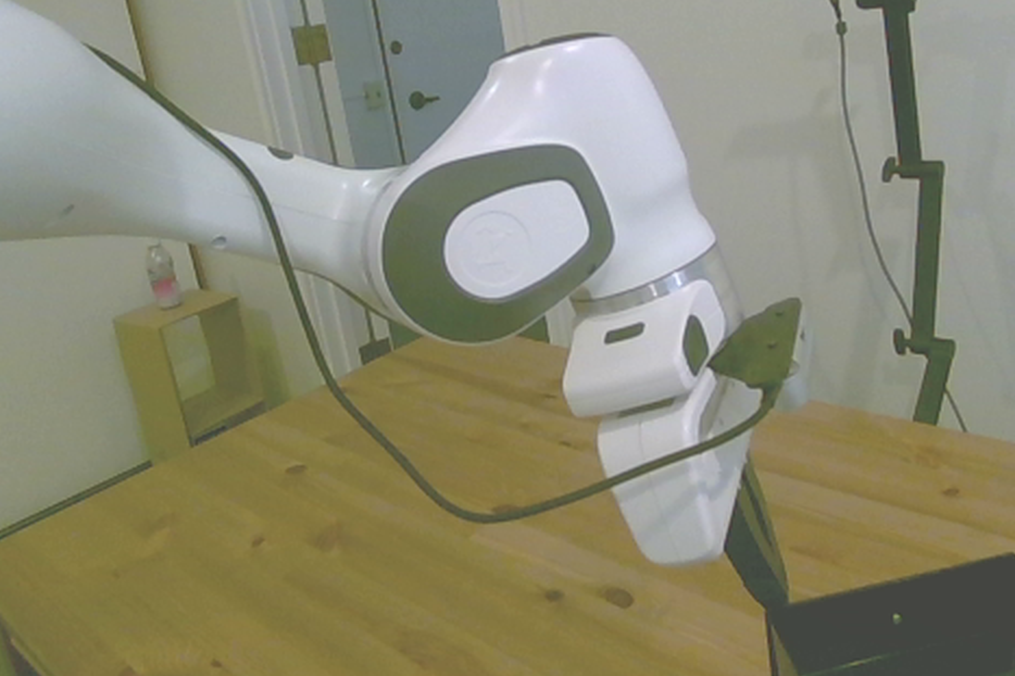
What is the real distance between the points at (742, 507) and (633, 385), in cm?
12.8
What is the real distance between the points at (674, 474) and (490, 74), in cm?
21.1
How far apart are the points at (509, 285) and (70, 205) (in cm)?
19.1
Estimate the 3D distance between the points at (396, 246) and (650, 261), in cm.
12.6
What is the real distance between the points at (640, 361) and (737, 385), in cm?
12.6
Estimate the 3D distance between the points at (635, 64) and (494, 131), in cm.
8.3
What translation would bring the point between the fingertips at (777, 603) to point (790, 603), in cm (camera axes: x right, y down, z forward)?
0.5, -0.5, -1.2
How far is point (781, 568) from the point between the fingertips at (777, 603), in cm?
2.5
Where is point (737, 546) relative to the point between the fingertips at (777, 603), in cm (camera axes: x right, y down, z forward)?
-2.7, -4.1, -2.2
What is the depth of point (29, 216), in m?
0.348
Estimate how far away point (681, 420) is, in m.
0.388
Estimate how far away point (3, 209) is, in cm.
33.4
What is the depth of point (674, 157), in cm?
43.3
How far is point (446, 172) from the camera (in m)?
0.381
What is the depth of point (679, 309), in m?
0.419
